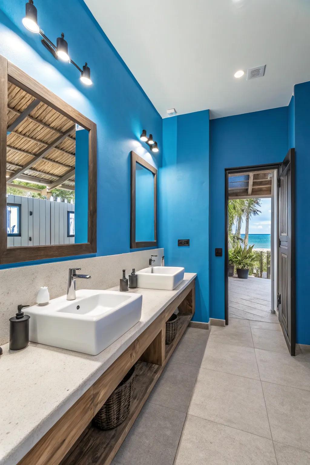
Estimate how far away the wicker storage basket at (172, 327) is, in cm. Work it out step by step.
Edge pixels: (173, 313), (169, 344)
Physical size ≈ 29.2 cm
Size in the image = √((173 - 169)² + (344 - 313)²) = 31 px
Focal length ≈ 230 px
Depth = focal length · physical size / size in the image = 230 · 29.2 / 31 = 216.6 cm
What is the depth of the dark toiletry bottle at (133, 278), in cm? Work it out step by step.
Edge pixels: (132, 268), (132, 288)
Physical size ≈ 18.1 cm
Size in the image = 288 - 268 = 20 px
Depth = focal length · physical size / size in the image = 230 · 18.1 / 20 = 208.2 cm
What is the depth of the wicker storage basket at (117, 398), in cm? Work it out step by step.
Edge pixels: (135, 367), (92, 424)
Physical size ≈ 37.2 cm
Size in the image = √((135 - 92)² + (424 - 367)²) = 71 px
Depth = focal length · physical size / size in the image = 230 · 37.2 / 71 = 120.5 cm
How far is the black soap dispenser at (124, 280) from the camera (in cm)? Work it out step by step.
Edge pixels: (124, 269), (123, 291)
Physical size ≈ 17.7 cm
Size in the image = √((124 - 123)² + (291 - 269)²) = 22 px
Depth = focal length · physical size / size in the image = 230 · 17.7 / 22 = 185.0 cm
